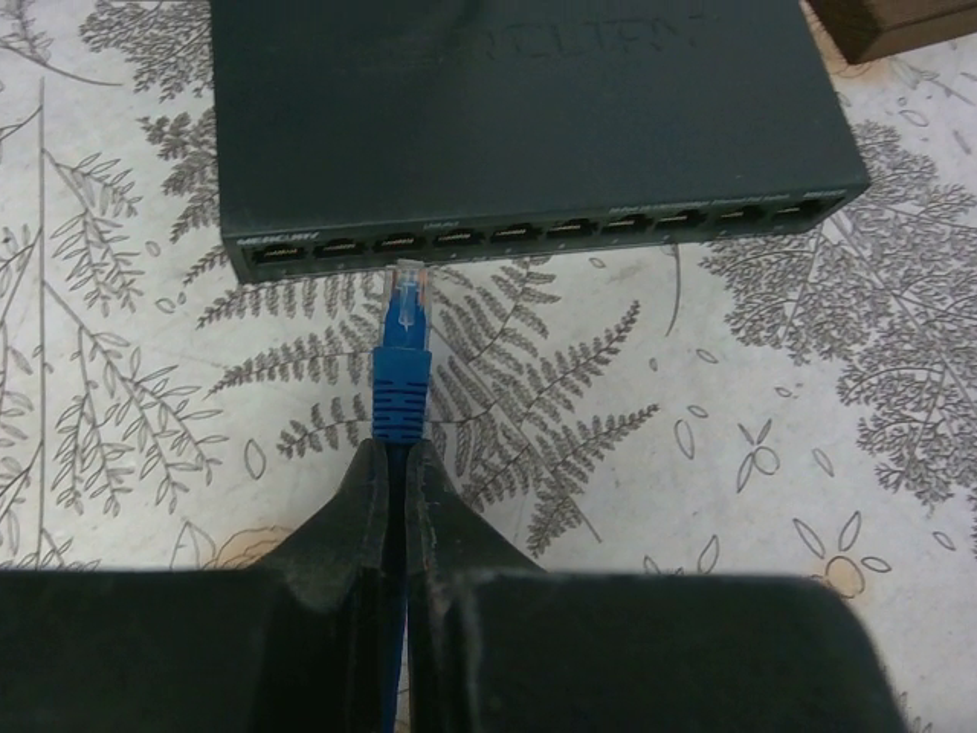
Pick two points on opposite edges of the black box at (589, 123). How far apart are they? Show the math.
True span: about 15.4 cm
Opposite edges: (217, 141), (839, 112)
Span in pixels = sqrt((839 - 217)^2 + (141 - 112)^2) = 623 px
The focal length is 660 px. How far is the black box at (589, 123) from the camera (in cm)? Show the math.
Depth = focal length * true span / span in pixels = 660 * 15.4 / 623 = 16.3 cm
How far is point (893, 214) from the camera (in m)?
0.188
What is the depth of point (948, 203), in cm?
19.0
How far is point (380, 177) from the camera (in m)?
0.154
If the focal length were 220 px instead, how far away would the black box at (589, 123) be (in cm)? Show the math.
Depth = focal length * true span / span in pixels = 220 * 15.4 / 623 = 5.4 cm
